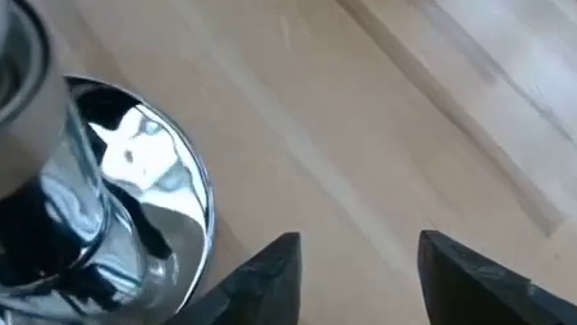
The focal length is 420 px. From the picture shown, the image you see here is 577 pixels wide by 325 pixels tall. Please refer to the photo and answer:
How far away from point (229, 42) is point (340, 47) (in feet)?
0.167

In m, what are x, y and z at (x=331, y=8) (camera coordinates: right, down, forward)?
(0.022, -0.075, 0.207)

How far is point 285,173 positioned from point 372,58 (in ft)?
0.253

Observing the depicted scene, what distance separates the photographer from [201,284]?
134mm

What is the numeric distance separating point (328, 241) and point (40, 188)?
93mm

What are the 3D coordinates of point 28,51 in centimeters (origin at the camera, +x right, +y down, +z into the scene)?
(-4.2, -1.8, 7.3)

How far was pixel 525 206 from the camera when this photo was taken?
17.6 centimetres

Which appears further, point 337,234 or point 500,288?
point 337,234

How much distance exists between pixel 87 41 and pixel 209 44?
4.5cm

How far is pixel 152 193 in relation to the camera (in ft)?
0.463

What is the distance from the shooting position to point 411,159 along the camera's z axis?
0.175m

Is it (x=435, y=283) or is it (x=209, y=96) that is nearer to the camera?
(x=435, y=283)

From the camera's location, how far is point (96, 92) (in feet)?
0.509

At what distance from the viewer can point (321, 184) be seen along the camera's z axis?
16.1cm

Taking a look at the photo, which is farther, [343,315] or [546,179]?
[546,179]

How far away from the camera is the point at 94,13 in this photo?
0.576ft

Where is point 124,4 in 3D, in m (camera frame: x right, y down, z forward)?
(-0.067, -0.065, 0.181)

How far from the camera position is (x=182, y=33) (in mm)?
180

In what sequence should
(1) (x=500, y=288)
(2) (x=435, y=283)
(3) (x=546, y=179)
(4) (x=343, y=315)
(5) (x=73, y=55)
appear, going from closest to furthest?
(1) (x=500, y=288) < (2) (x=435, y=283) < (4) (x=343, y=315) < (5) (x=73, y=55) < (3) (x=546, y=179)

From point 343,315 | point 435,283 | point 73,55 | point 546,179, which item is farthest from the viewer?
point 546,179

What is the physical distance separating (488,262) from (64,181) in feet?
0.290

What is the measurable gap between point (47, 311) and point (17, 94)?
0.241 ft

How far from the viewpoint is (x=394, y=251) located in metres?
0.154
